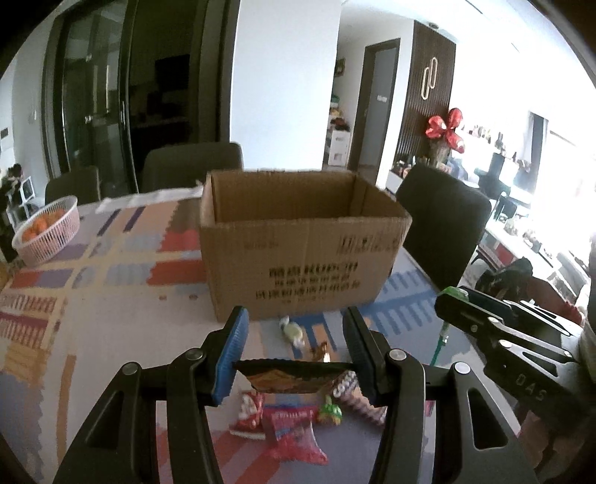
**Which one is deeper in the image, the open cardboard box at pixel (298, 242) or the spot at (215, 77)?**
the spot at (215, 77)

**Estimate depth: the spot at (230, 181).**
30.6cm

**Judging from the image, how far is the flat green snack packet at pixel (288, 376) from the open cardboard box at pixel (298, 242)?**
14.6cm

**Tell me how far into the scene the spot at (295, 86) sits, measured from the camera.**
109.1cm

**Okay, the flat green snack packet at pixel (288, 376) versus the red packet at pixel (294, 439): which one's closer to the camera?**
the flat green snack packet

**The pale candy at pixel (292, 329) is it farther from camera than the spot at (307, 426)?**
yes

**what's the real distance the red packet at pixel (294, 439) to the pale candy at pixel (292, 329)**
14.2cm

